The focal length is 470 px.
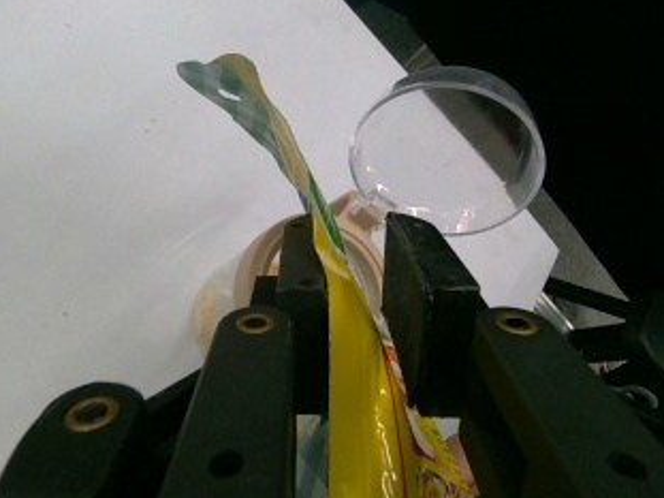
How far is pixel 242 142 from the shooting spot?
0.320 meters

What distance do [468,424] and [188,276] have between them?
0.742ft

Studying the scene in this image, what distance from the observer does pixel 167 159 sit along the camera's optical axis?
0.948ft

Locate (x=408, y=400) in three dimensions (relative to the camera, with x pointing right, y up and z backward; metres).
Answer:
(0.014, -0.028, -0.086)

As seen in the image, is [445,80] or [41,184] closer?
[445,80]

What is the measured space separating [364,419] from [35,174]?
0.818 feet

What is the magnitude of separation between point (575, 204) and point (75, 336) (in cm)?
117.0

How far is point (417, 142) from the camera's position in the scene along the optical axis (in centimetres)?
21.1

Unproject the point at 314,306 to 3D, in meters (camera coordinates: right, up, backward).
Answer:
(-0.003, -0.010, -0.081)

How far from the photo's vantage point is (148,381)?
249 millimetres

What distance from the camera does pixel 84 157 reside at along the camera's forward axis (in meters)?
0.263

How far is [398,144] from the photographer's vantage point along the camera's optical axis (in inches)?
8.31

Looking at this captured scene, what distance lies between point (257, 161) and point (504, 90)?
0.189 meters

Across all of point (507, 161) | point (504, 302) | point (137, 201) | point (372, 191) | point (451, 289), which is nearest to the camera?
point (451, 289)

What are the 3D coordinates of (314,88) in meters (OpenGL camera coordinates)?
(-0.014, 0.128, -0.368)

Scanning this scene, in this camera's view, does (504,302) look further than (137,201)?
Yes

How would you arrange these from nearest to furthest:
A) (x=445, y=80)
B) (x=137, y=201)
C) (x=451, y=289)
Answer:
(x=451, y=289), (x=445, y=80), (x=137, y=201)

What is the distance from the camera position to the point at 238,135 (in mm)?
319

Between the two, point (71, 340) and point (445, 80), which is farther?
point (71, 340)

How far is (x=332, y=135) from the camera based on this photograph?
0.363 m

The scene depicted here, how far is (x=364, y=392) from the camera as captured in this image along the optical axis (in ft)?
0.261

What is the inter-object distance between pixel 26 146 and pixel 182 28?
13.8cm
